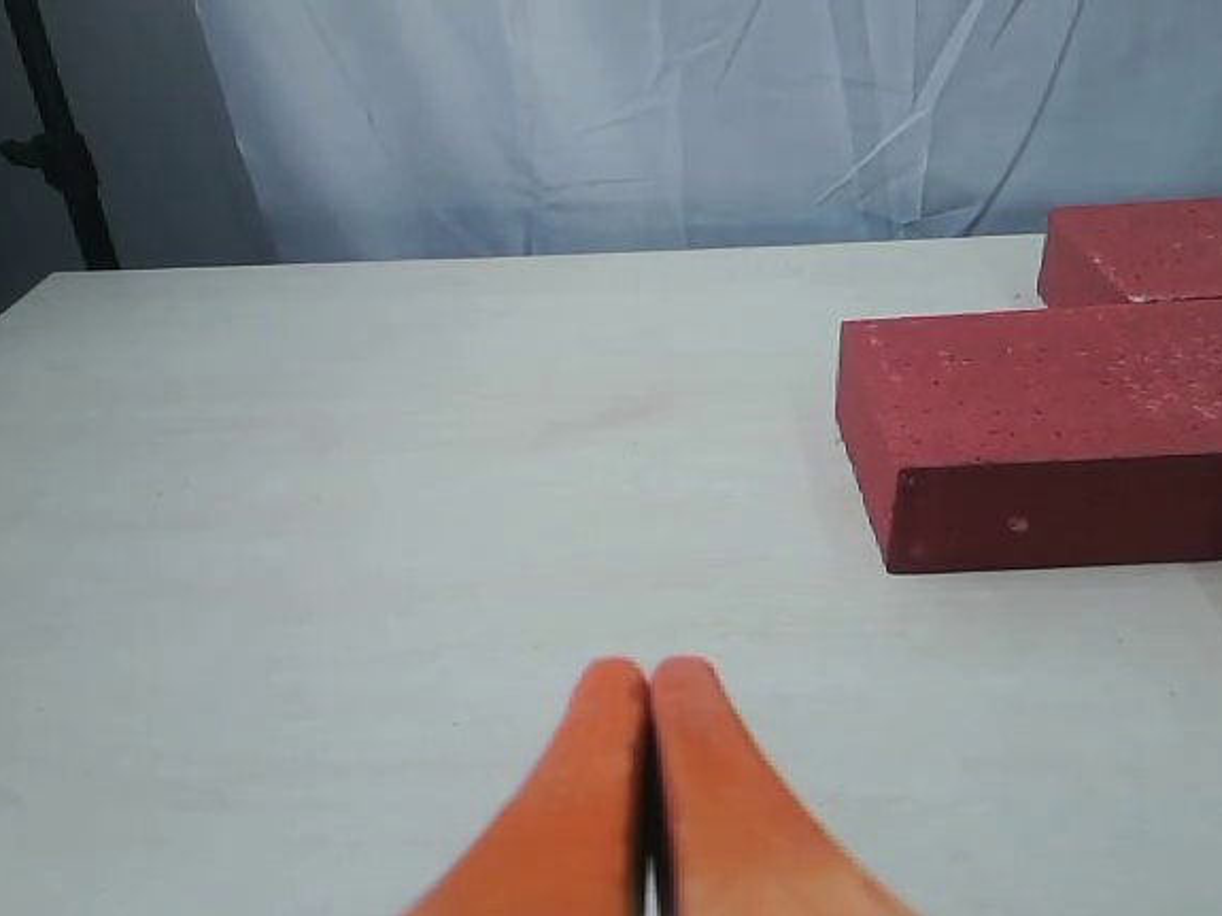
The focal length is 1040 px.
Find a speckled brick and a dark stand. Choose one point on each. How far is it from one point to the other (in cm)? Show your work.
Speckled brick: pixel (1072, 436), depth: about 38.3 cm
Dark stand: pixel (60, 154), depth: about 67.8 cm
Gap across the image: about 56.1 cm
Depth gap = 67.8 - 38.3 = 29.5 cm
Total distance = sqrt(gap across the image^2 + depth gap^2) = sqrt(56.1^2 + 29.5^2) = 63.4 cm
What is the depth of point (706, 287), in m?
0.63
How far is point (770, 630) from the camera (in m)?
0.38
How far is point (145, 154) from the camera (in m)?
0.69
